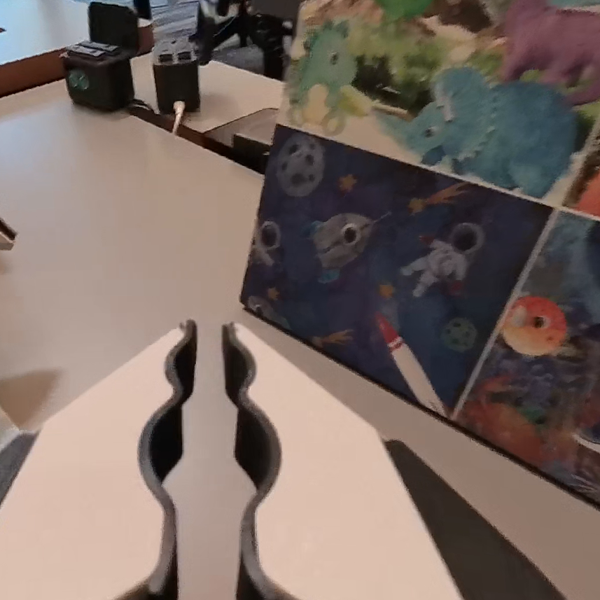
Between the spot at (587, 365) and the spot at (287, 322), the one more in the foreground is the spot at (587, 365).
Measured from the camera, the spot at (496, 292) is 274 millimetres away.
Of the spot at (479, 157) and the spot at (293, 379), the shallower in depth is the spot at (293, 379).
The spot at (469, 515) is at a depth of 81 millimetres.
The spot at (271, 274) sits 347 millimetres from the camera.
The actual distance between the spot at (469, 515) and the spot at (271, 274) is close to 273 millimetres.
